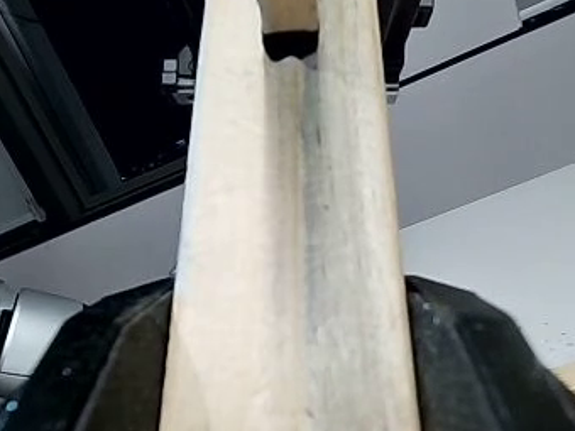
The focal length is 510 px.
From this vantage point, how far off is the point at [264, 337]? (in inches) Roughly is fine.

3 inches

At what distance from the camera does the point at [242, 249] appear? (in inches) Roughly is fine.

3 inches

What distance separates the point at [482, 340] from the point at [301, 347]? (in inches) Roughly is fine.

1 inch

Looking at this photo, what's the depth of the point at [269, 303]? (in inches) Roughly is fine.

3 inches

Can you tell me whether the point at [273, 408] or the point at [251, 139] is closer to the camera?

the point at [273, 408]

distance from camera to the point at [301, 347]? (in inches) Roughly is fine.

3 inches

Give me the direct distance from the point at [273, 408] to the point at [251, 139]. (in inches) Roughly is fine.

2 inches

